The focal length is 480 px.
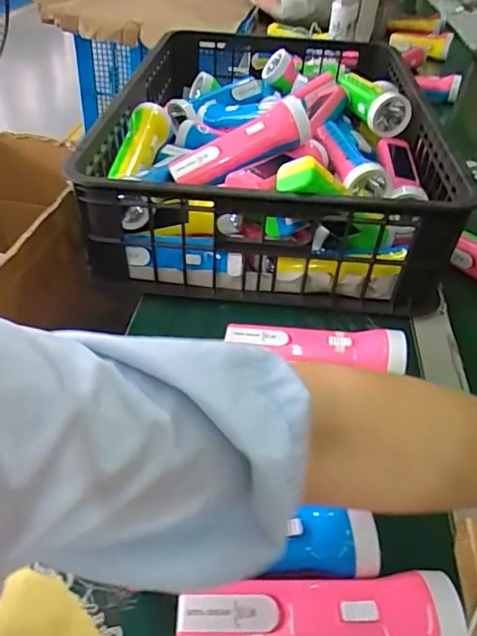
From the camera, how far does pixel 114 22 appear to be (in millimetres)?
1271

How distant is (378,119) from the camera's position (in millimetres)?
645

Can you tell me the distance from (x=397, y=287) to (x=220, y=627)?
0.36m

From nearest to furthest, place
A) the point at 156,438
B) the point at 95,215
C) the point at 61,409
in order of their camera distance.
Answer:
the point at 61,409, the point at 156,438, the point at 95,215

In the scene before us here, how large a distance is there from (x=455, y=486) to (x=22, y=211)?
70.2cm

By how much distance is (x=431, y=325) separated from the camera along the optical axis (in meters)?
0.53

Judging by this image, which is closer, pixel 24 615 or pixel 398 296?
pixel 24 615

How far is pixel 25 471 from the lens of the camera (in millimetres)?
153

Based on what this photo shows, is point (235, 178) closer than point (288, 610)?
No

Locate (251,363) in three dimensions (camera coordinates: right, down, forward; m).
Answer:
(0.006, 0.021, 0.218)

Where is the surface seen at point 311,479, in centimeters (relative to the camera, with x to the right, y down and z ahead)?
(3.9, 8.6, 26.1)

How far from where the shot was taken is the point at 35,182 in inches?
27.34

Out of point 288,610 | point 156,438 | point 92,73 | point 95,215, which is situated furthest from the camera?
point 92,73

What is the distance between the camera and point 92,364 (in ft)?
0.60

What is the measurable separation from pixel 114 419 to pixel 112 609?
20.6cm

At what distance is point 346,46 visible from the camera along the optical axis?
840 millimetres

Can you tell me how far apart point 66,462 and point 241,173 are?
388mm

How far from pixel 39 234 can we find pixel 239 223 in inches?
8.19

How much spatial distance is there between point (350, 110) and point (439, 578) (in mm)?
614

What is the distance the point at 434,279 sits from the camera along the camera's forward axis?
1.644 feet

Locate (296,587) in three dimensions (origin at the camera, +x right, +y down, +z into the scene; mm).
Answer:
(35, 164, 294)

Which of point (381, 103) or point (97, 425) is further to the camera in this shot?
point (381, 103)

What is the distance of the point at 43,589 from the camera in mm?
309
